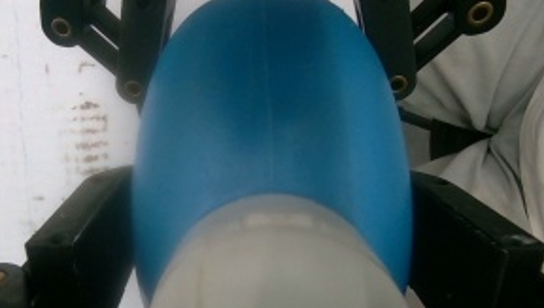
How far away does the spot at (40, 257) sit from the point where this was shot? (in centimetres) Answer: 7.4 cm
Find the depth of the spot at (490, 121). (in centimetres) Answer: 51.4 cm
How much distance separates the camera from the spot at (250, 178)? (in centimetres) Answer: 6.1 cm
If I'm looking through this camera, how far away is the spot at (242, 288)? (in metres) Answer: 0.039 m
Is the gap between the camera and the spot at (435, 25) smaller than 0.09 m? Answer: No
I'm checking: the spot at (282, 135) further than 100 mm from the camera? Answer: No
